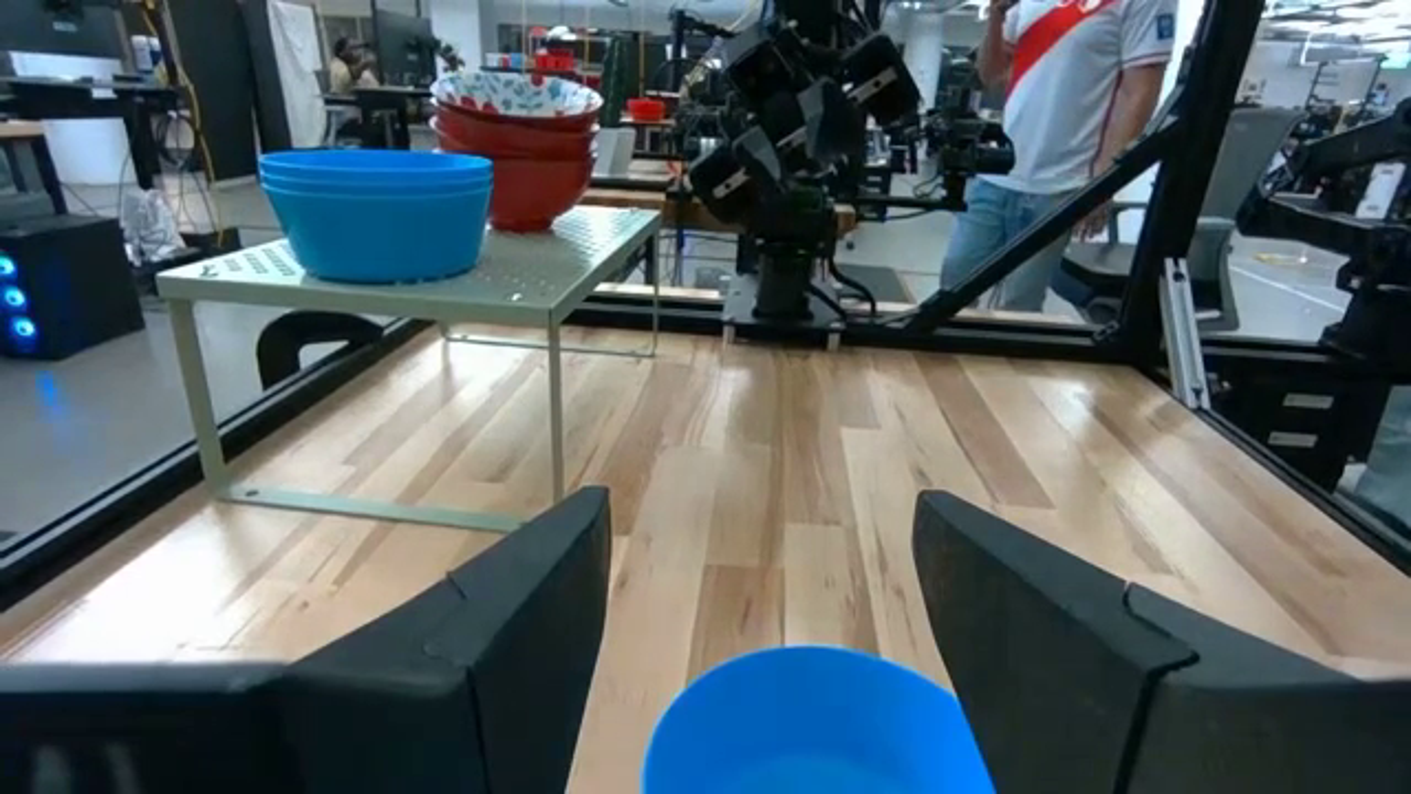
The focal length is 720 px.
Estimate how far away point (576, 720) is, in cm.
8.8
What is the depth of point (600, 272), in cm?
45.1
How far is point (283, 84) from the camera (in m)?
3.580
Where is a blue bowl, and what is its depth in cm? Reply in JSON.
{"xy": [364, 239], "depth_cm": 35.8}
